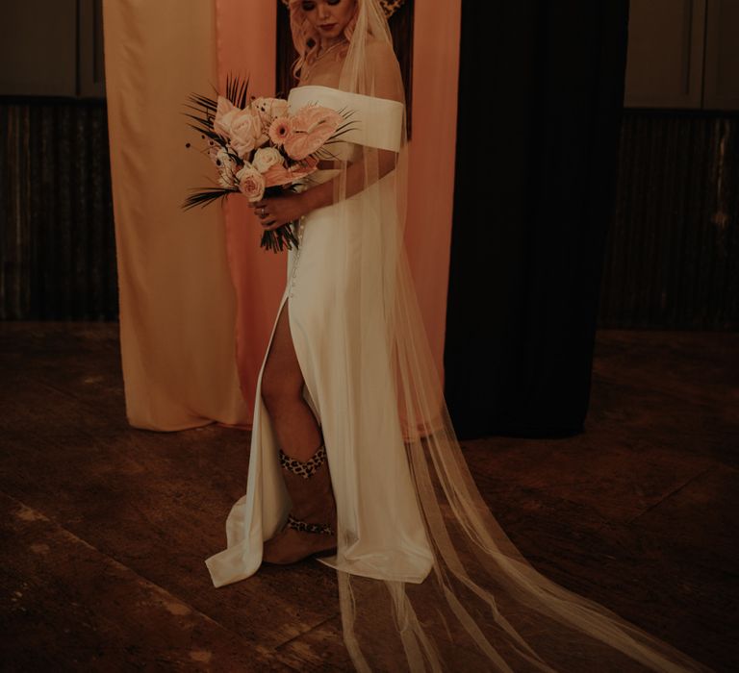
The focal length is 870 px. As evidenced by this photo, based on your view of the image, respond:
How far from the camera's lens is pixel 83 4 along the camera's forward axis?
212 inches

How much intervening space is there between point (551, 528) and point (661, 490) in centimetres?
60

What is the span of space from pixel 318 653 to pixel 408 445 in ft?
2.43

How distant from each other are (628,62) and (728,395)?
8.00 ft

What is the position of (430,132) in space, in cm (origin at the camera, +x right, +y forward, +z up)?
(25, 361, 85)

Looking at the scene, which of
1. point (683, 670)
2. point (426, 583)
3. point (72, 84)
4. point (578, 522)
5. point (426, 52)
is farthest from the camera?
point (72, 84)

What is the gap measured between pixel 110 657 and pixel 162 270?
192cm

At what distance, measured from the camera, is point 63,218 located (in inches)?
222

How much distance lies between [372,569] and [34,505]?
1.24 m

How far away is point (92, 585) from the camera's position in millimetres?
2389

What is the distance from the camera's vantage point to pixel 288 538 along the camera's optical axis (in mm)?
2562

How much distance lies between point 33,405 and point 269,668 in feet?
7.83

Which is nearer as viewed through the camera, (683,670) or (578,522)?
(683,670)

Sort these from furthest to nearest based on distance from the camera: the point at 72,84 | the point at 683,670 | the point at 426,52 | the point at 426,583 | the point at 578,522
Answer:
the point at 72,84, the point at 426,52, the point at 578,522, the point at 426,583, the point at 683,670

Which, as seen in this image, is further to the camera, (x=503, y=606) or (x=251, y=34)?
(x=251, y=34)

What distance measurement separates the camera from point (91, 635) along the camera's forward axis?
2143 mm

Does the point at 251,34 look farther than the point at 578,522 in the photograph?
Yes

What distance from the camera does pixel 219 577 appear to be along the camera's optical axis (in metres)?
2.45

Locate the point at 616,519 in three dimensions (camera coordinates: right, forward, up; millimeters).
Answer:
(827, 2926, -614)

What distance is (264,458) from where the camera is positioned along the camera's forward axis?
2.55 meters

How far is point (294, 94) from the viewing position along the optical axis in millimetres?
2461

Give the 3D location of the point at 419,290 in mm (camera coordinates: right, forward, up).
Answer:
(210, 3699, 194)

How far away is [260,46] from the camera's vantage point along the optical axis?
3.60 m
